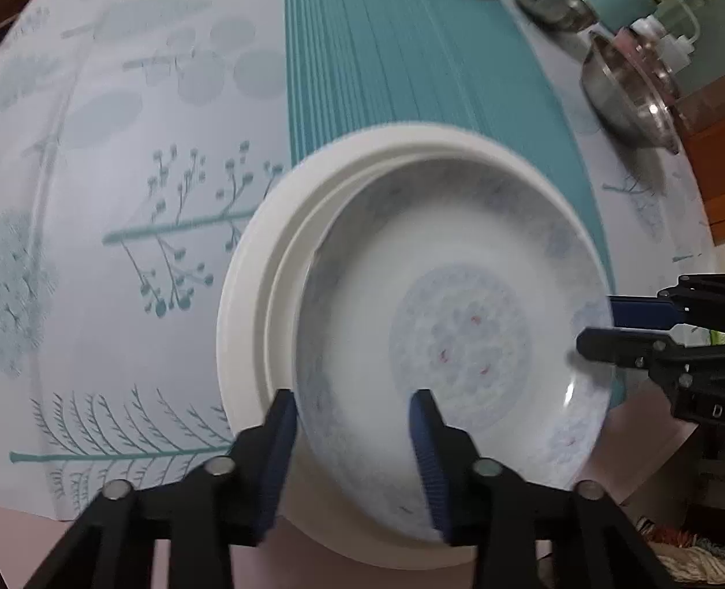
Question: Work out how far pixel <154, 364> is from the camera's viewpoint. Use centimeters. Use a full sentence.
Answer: The distance from the camera to pixel <154, 364> is 13.0 centimeters.

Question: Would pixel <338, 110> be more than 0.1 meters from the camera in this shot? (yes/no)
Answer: Yes

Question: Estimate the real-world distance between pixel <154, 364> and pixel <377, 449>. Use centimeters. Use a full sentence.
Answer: Pixel <154, 364> and pixel <377, 449> sit about 10.3 centimeters from each other.

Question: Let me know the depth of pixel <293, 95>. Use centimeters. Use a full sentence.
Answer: Seen from the camera, pixel <293, 95> lies at a depth of 17.0 centimeters.

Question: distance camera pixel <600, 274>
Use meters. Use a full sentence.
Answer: Pixel <600, 274> is at a depth of 0.170 meters.

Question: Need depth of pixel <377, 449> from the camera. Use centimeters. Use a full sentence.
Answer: The range from the camera to pixel <377, 449> is 14.2 centimeters.

